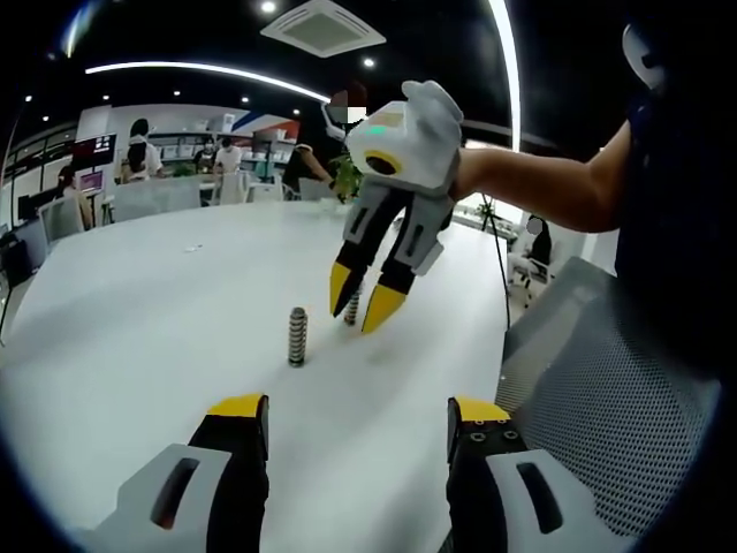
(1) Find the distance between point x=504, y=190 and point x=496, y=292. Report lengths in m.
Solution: Roughly 0.335 metres
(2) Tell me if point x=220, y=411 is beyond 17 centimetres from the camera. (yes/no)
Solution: No
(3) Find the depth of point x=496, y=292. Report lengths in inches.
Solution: Roughly 19.7 inches
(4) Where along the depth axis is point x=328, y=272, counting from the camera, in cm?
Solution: Roughly 43.4 centimetres
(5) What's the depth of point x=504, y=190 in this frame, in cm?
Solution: Roughly 22.6 centimetres
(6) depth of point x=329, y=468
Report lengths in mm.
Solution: Roughly 128 millimetres
